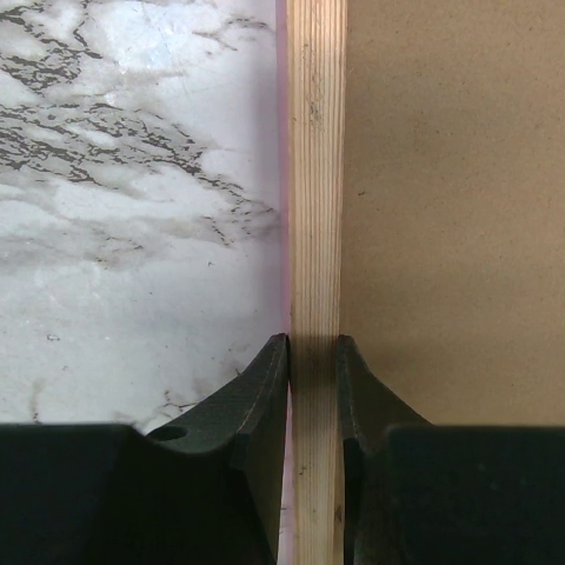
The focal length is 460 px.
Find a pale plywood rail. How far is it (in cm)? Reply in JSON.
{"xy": [316, 22], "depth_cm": 11.9}
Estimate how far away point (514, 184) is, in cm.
15.0
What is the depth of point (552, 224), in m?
0.158
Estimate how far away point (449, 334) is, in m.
0.164
